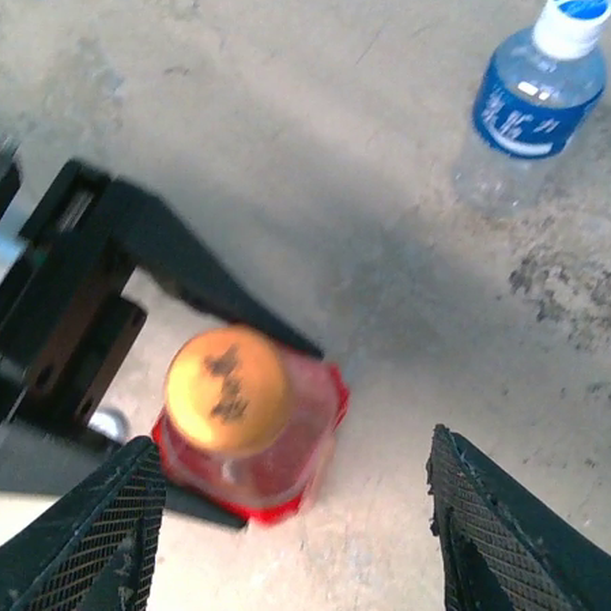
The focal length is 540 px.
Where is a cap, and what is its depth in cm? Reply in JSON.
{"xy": [566, 31], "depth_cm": 25.5}
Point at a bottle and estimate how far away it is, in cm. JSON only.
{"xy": [542, 83], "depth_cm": 28.1}
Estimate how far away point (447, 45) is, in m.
0.46
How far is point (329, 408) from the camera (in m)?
0.17
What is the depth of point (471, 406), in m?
0.34
